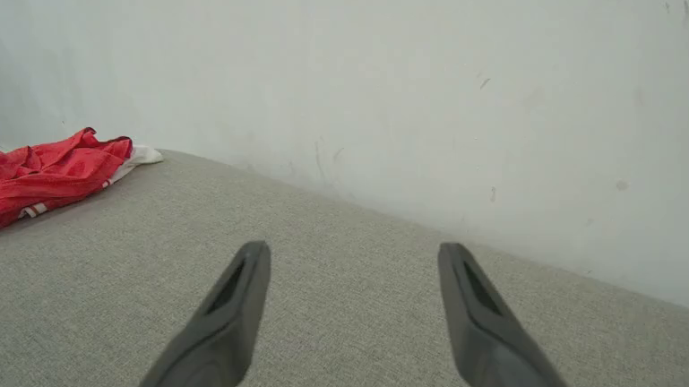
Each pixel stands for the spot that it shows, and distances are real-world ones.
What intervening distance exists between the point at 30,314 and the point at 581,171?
0.495m

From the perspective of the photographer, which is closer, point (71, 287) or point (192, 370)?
point (192, 370)

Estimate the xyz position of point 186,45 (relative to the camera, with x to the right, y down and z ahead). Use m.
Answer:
(-0.256, -0.240, 0.721)

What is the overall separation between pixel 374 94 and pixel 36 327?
0.412 metres

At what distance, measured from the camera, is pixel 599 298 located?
1.122 feet

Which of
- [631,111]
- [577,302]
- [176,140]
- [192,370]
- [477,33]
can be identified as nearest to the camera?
[192,370]

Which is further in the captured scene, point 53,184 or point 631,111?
point 53,184

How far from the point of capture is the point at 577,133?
0.429m

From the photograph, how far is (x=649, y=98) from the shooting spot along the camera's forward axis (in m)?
0.381

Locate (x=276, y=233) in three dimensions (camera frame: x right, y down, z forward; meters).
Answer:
(-0.064, 0.038, 0.415)

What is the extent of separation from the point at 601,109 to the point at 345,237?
269 millimetres

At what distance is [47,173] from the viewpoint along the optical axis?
48.0 centimetres

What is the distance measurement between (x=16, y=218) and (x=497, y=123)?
1.650ft

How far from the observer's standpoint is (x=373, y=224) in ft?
1.465

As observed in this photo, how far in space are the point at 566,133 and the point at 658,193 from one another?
10.1cm

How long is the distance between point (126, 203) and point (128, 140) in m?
0.124

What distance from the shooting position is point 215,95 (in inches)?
28.81

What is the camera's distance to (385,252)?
393mm

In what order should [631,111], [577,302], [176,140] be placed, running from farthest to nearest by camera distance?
[176,140]
[631,111]
[577,302]

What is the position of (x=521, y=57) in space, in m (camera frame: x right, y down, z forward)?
(0.173, -0.133, 0.431)

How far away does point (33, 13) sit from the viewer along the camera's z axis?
97.9 cm

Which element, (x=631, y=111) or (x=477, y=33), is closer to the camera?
(x=631, y=111)

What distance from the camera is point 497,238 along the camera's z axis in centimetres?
53.2
